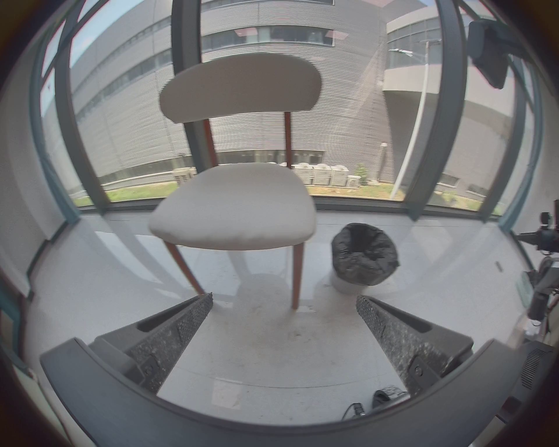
- i need the depth for point (410, 248)
Reply in plain English.
- 0.752 metres.
- i need the depth for point (280, 329)
Reply in plain English.
- 0.498 metres.
- i need the depth for point (334, 128)
Reply in plain English.
- 0.747 metres.
- i need the depth for point (238, 266)
Reply in plain English.
- 0.707 metres.
